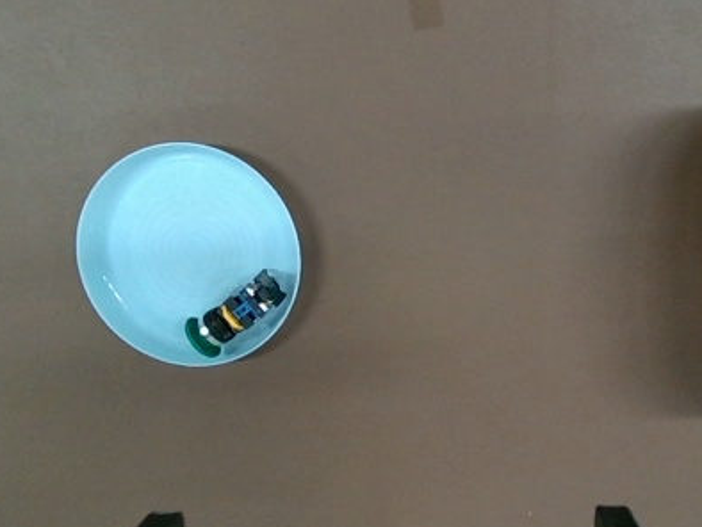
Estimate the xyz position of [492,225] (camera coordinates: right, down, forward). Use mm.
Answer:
(115, -31, 549)

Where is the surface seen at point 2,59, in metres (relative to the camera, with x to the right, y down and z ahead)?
(-0.277, -0.164, 0.590)

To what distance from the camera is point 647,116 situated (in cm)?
51.1

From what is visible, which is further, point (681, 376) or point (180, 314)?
point (180, 314)

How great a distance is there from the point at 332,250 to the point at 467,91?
0.17 meters

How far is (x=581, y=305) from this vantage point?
0.55 m

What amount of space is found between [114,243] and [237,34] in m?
0.20

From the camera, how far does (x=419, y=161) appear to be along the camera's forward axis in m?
0.55

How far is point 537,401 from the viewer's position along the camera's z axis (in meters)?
0.57

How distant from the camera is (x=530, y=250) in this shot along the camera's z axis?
0.55 meters

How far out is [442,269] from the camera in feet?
1.84

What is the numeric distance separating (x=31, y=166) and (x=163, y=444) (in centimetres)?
26.1

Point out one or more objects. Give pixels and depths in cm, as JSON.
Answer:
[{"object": "light blue plate", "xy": [168, 228], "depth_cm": 59.2}]

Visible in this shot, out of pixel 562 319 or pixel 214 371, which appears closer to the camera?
pixel 562 319

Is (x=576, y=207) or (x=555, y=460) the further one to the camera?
(x=555, y=460)

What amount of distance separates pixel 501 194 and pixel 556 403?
18.3cm

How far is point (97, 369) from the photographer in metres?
0.63

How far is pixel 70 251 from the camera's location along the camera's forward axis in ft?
2.01
